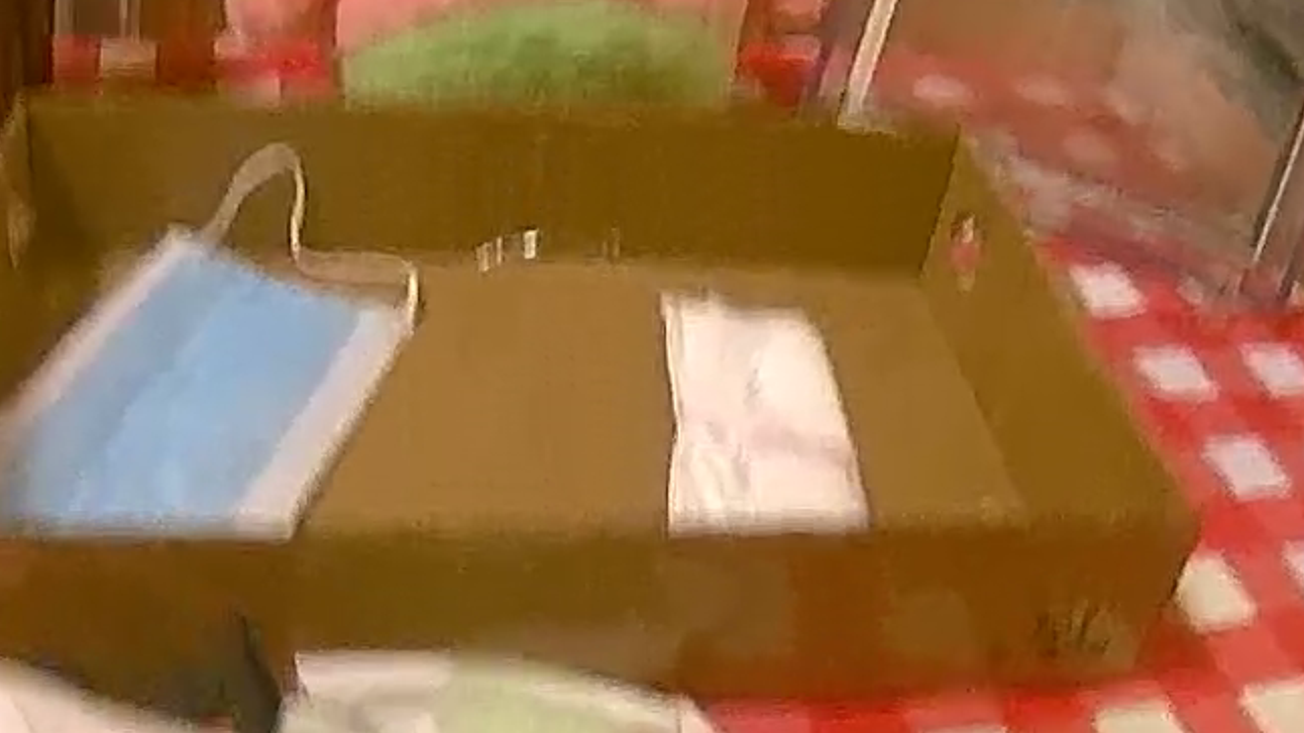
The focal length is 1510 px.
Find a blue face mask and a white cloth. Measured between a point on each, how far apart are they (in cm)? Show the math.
Blue face mask: pixel (212, 384), depth ~ 44.0 cm
White cloth: pixel (762, 449), depth ~ 44.4 cm
Difference in the image plane ~ 17.2 cm
Depth difference = 44.4 - 44.0 = 0.4 cm
Straight-line distance = sqrt(difference in the image plane**2 + depth difference**2) = sqrt(17.2**2 + 0.4**2) = 17.2 cm
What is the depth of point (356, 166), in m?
0.488
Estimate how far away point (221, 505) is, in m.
0.405
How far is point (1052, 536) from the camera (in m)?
0.383
